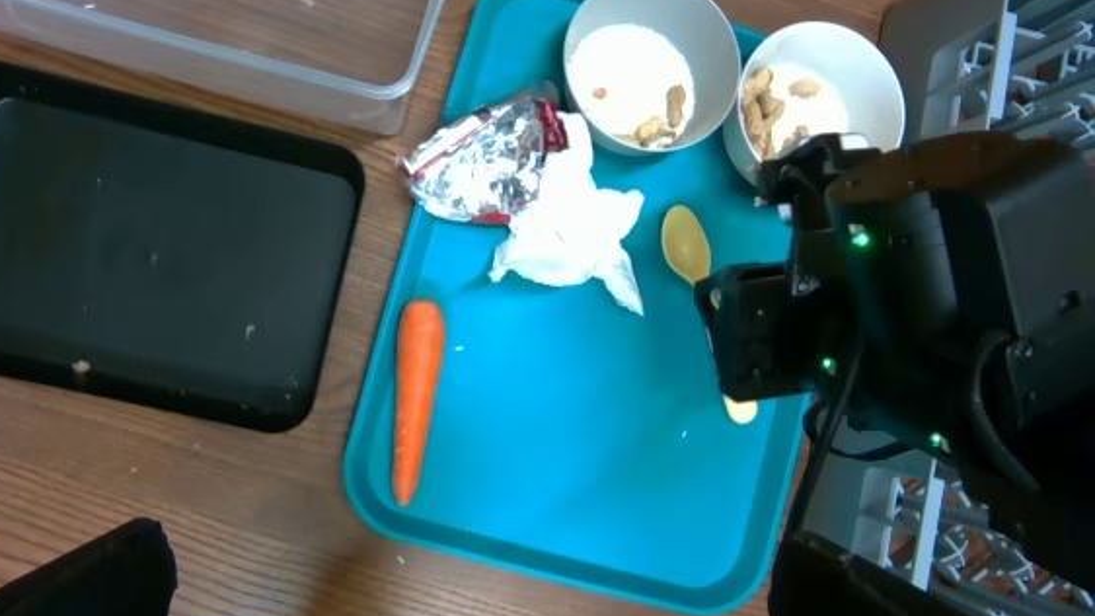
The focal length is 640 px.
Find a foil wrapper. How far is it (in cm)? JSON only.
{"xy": [488, 154], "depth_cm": 41.1}
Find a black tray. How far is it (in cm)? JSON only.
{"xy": [121, 242], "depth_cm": 42.0}
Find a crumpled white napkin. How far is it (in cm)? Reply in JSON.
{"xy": [573, 232], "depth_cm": 42.2}
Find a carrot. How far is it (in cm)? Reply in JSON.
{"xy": [415, 394], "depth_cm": 41.2}
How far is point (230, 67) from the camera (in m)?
0.357
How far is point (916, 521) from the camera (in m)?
0.364
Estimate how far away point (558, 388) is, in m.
0.441
